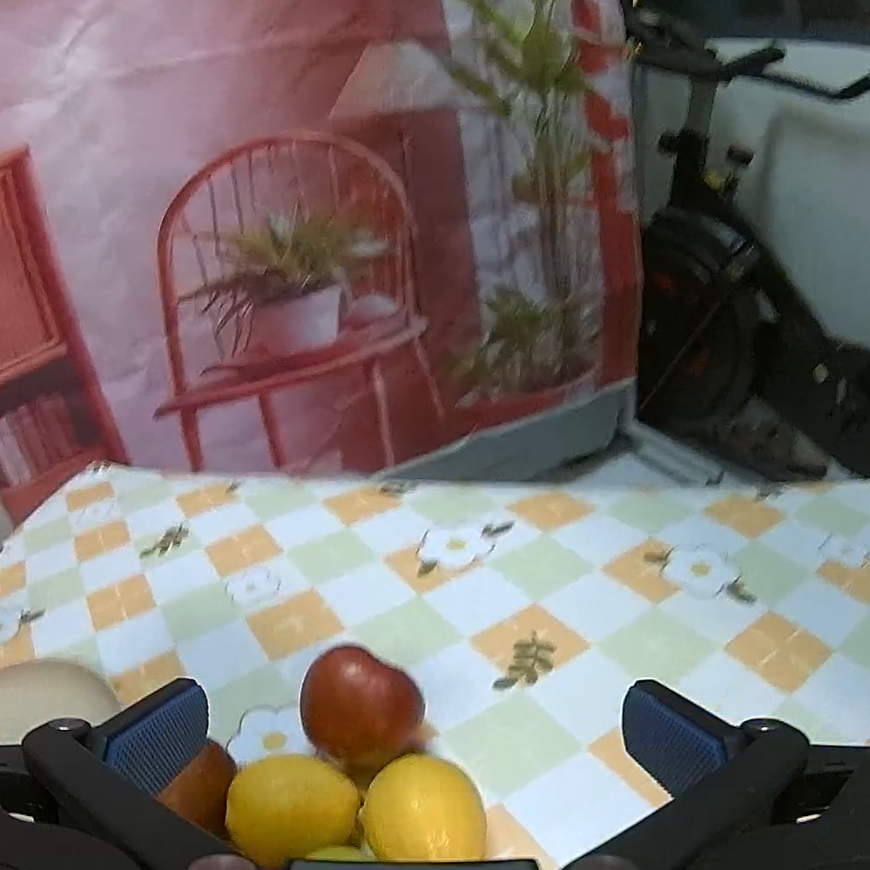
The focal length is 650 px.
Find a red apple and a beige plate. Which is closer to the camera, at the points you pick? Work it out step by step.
Red apple: pixel (360, 707), depth ≈ 30.6 cm
Beige plate: pixel (6, 704), depth ≈ 37.8 cm
Compare the depths: 30.6 < 37.8
Closer: red apple
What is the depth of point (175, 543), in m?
0.537
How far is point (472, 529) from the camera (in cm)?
49.8
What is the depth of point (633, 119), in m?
1.052
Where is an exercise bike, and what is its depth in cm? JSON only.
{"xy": [731, 334], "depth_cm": 116.0}
